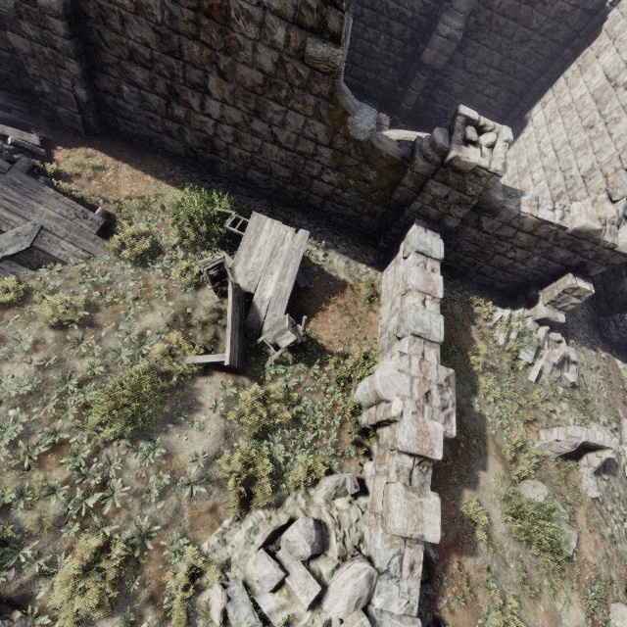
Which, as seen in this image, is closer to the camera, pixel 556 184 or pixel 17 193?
pixel 17 193

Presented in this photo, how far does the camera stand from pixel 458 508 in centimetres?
639

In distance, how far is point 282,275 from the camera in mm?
7074

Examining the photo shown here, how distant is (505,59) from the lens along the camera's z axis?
12.6 meters

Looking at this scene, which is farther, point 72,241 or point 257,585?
point 72,241

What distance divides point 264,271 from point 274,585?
217 inches

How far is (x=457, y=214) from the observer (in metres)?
7.88

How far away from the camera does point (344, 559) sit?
4984 millimetres

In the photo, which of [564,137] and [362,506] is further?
[564,137]

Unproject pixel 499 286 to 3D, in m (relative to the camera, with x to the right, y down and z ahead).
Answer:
(6.06, -0.88, 10.23)

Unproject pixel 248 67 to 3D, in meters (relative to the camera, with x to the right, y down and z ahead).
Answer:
(-1.33, -5.02, 6.39)

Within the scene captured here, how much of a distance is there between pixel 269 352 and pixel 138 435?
276 cm

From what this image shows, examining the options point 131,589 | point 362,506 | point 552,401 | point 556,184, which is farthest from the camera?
point 556,184

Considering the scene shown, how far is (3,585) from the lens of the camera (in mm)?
3984

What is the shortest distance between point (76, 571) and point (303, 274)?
252 inches

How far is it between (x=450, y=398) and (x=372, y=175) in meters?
5.53

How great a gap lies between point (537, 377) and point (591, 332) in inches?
172

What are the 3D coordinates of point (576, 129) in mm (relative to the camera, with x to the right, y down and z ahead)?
(8692, -6070, 10359)

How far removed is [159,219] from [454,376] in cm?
744

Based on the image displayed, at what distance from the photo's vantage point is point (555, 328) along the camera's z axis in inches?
398

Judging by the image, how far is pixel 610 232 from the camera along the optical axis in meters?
8.04

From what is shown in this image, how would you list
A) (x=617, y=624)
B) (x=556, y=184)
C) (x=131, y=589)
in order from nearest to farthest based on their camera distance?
1. (x=131, y=589)
2. (x=617, y=624)
3. (x=556, y=184)

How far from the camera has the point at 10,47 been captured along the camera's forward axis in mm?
7039
